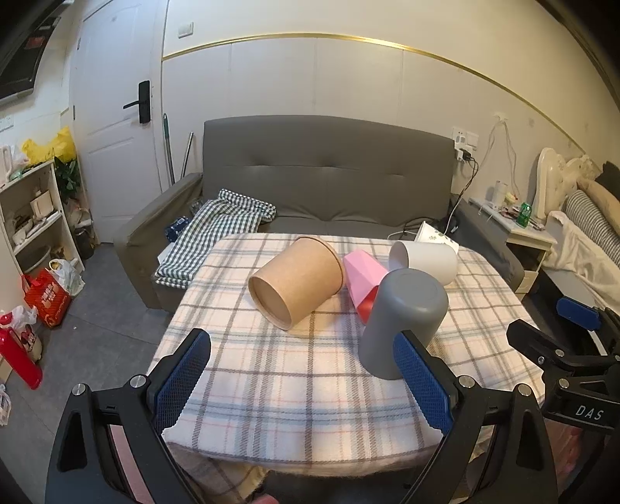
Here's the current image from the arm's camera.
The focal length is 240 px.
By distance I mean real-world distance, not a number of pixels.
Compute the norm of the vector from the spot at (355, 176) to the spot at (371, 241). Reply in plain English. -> Straight-line distance, the spot at (355, 176) to the spot at (371, 241): 58.3 cm.
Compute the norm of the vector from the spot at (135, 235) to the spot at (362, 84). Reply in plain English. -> Straight-line distance, the spot at (135, 235) to the spot at (362, 84): 109.2 cm.
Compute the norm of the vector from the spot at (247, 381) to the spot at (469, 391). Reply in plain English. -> Straight-line distance, the spot at (247, 381) to the spot at (469, 391): 20.9 cm.
